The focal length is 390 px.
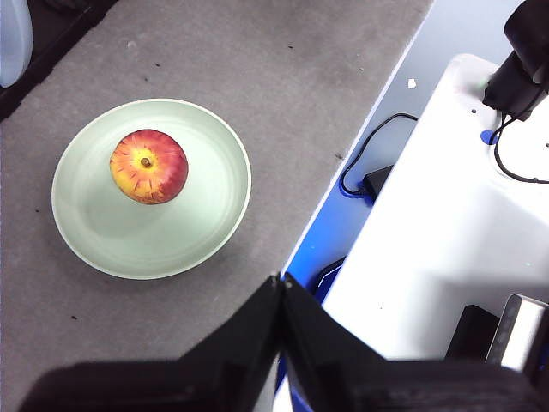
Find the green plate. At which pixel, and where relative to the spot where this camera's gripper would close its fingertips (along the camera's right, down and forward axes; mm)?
(198, 215), offset (-86, -17, 276)

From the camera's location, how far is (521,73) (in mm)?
408

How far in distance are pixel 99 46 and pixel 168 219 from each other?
0.25 meters

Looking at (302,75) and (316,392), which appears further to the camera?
(302,75)

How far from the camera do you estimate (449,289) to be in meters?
0.40

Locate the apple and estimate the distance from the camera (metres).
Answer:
(150,166), 0.361 metres

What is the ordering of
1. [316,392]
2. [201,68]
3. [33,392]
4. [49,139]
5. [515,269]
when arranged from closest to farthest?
[33,392], [316,392], [515,269], [49,139], [201,68]

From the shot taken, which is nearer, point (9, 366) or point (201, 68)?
point (9, 366)

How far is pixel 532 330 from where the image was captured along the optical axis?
0.33 meters

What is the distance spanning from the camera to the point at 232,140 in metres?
0.42

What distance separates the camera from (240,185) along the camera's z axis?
415mm

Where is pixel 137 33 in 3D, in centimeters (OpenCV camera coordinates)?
(-17.9, -21.7, 49.1)

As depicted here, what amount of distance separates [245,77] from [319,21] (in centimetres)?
13.1

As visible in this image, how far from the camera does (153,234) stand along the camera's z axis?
15.76 inches

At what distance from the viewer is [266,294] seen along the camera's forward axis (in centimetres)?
11.1

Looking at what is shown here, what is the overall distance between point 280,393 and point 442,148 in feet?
1.03

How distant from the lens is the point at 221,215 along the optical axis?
0.41 meters

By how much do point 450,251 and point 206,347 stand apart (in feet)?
1.25

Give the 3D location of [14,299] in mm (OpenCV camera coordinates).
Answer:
(-259, 90, 380)
